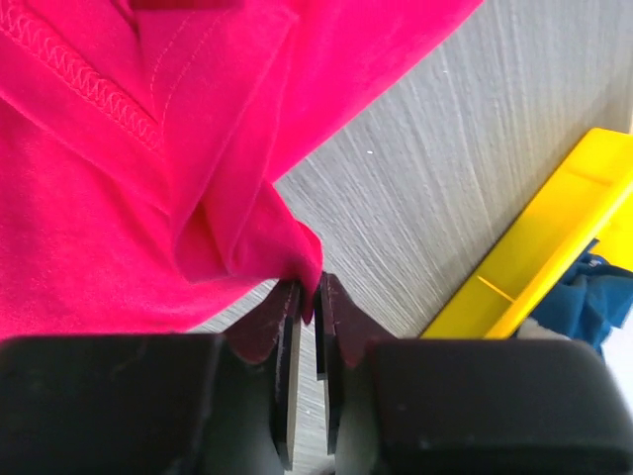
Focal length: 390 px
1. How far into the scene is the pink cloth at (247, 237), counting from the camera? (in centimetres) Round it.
14 cm.
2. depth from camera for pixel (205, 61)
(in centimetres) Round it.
13 cm.
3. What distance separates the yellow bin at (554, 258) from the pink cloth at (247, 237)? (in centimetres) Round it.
27 cm.
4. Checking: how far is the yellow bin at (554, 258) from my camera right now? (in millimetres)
309 mm.
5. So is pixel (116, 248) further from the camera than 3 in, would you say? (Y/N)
Y.
